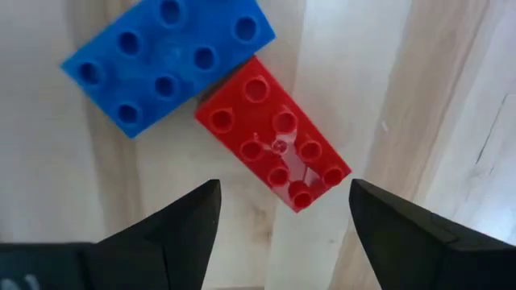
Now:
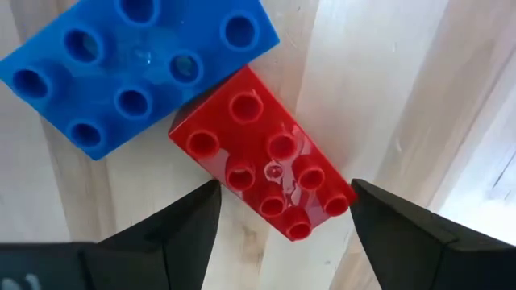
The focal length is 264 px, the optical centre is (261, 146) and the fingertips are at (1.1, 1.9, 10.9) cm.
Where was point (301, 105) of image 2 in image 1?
[298, 92]
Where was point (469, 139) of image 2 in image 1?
[447, 120]
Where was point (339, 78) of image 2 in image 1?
[327, 68]
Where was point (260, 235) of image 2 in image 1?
[269, 214]
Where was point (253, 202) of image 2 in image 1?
[262, 173]
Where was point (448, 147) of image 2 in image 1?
[430, 126]
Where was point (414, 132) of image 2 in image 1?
[397, 113]
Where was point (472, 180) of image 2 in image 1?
[455, 156]
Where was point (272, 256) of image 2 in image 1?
[280, 233]
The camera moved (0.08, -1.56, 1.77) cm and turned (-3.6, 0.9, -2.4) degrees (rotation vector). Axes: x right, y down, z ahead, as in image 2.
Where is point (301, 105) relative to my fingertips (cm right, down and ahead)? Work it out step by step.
Same point in image 1: (298, 92)
Lens distortion: small
Corrected for the turn = (298, 92) rotated by (3.6, -0.9, 2.4) degrees = (297, 76)
Shift in y = 76 − 105 = -29 px
Pixels from centre = 76 − 146 = -70 px
Depth = (focal length × move down − pixels from centre × move ahead) / shift = (264 × (-1.56) − (-70) × 1.77) / (-29) = (-411.84 − (-123.9)) / (-29) = -287.94 / (-29) = 9.9 cm
Right of the camera = (x − centre x) × depth / focal length = (301 − 261) × 9.9 / 264 = 1.5 cm
Down from the camera = (y − centre y) × depth / focal length = (105 − 146) × 9.9 / 264 = -1.5 cm
Offset = (right, down, depth) − fingertips = (1.5, -1.5, 9.9) − (1.1, 1.9, 10.9) = (0.4, -3.4, -1.0) cm
Between the fingers? no
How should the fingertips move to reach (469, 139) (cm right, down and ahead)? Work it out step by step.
Same point in image 1: (447, 120)
Lens distortion: small
Corrected for the turn = (447, 120) rotated by (3.6, -0.9, 2.4) degrees = (443, 111)
Shift in y = 111 − 139 = -28 px
Pixels from centre = 111 − 146 = -35 px
Depth = (focal length × move down − pixels from centre × move ahead) / shift = (264 × (-1.56) − (-35) × 1.77) / (-28) = (-411.84 − (-61.95)) / (-28) = -349.89 / (-28) = 12.5 cm
Right of the camera ≈ 10.0 cm
Down from the camera ≈ -0.3 cm
Offset = (right, down, depth) − fingertips = (10.0, -0.3, 12.5) − (1.1, 1.9, 10.9) = (8.9, -2.2, 1.6) cm
Between the fingers? no
